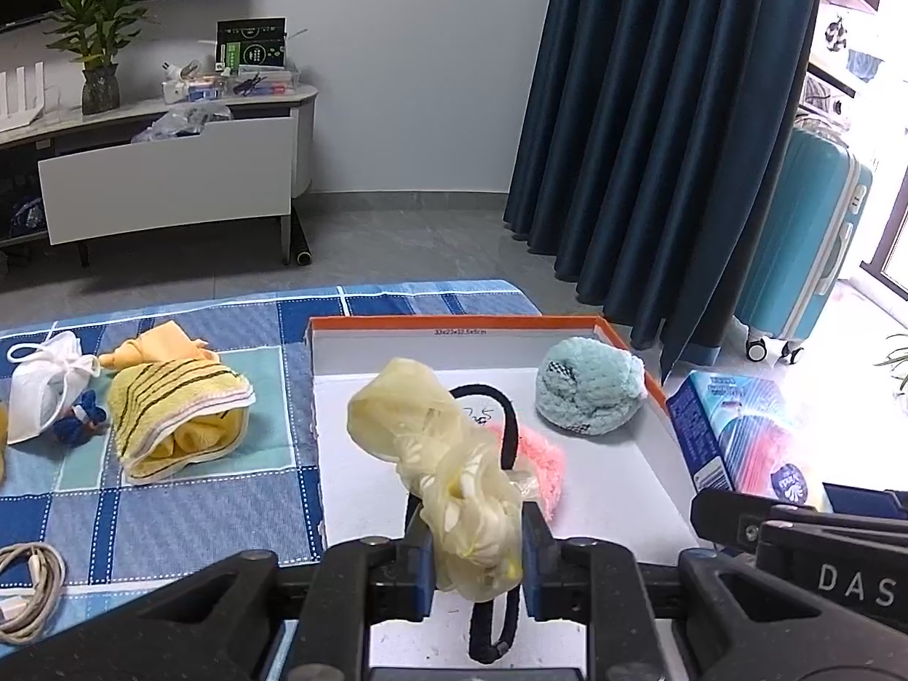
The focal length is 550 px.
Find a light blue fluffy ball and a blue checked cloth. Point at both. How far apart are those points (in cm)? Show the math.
Light blue fluffy ball: at (589, 386), depth ~ 34.1 cm
Blue checked cloth: at (188, 522), depth ~ 26.0 cm
Difference in the image plane ~ 24.0 cm
Depth difference = 34.1 - 26.0 = 8.1 cm
Distance = sqrt(difference in the image plane**2 + depth difference**2) = sqrt(24.0**2 + 8.1**2) = 25.3 cm
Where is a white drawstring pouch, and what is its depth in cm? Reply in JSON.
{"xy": [47, 379], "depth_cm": 25.6}
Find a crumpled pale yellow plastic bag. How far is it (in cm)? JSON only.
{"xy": [442, 463], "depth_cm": 13.8}
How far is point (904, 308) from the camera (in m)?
1.925
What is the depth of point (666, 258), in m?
1.083
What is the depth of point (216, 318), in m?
0.414
